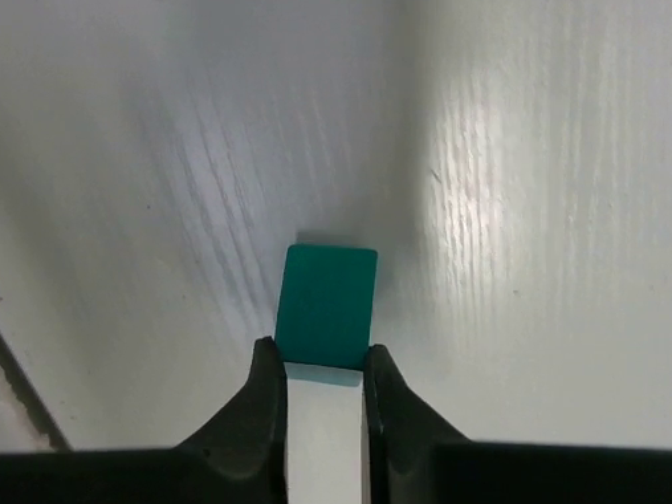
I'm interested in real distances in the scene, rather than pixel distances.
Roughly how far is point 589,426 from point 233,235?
0.448 ft

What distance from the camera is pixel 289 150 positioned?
0.141m

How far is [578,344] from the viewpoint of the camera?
0.162 m

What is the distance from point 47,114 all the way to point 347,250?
0.089 m

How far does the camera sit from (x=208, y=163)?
144 millimetres

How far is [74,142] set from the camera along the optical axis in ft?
0.473

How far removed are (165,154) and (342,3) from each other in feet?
0.200

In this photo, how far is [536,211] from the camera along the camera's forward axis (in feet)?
0.471

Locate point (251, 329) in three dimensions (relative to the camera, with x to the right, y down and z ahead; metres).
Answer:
(-0.027, 0.025, 0.168)

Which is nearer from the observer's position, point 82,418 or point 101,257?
point 101,257

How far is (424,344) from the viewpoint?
166mm

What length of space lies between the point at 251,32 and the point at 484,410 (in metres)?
0.138

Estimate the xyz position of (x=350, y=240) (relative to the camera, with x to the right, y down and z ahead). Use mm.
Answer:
(4, -3, 151)

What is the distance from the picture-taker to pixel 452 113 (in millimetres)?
134

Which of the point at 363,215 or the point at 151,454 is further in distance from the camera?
the point at 363,215

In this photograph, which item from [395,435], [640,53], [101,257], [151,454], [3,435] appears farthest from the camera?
[3,435]

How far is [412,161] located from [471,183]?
0.017 metres

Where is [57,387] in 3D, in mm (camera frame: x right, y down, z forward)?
(-101, 49, 186)

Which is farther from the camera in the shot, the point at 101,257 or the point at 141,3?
the point at 101,257

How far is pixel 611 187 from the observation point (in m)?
0.139

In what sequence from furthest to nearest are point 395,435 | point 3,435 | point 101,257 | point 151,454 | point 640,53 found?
point 3,435, point 101,257, point 640,53, point 395,435, point 151,454

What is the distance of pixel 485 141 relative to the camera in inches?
5.36

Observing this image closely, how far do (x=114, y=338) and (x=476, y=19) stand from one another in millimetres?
145
